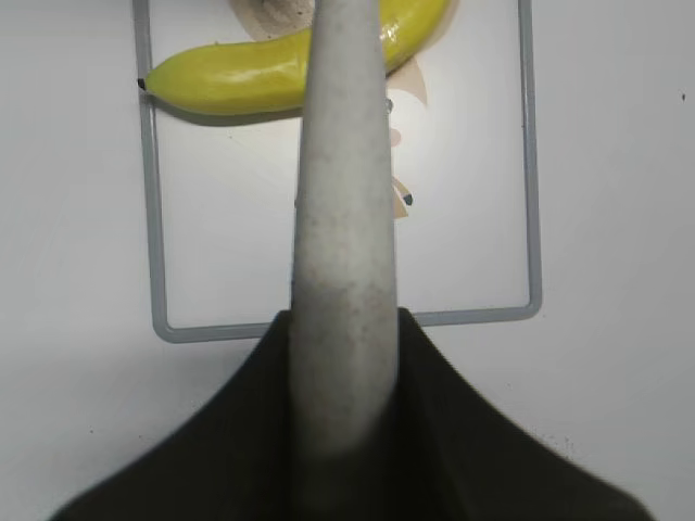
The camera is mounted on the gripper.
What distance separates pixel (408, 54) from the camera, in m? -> Approximately 0.282 m.
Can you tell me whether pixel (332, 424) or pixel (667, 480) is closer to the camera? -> Pixel (332, 424).
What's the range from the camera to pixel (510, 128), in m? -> Approximately 0.306 m.
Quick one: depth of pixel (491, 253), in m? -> Approximately 0.307 m.
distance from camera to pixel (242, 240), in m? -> Approximately 0.293 m.
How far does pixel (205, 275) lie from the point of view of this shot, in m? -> Approximately 0.291 m.
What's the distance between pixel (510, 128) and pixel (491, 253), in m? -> Approximately 0.072 m.
